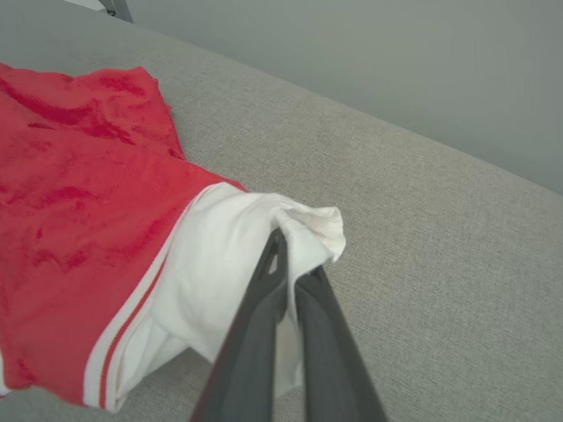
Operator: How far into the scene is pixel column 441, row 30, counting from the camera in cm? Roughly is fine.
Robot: 37
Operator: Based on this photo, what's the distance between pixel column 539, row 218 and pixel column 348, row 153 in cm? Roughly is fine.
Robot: 21
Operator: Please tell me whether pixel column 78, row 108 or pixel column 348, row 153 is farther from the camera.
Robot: pixel column 348, row 153
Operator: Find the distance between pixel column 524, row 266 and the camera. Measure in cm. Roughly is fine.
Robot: 26
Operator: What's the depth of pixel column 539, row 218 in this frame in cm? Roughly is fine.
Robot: 30
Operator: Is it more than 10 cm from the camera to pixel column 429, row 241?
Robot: Yes
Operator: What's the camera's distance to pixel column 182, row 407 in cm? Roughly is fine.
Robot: 19
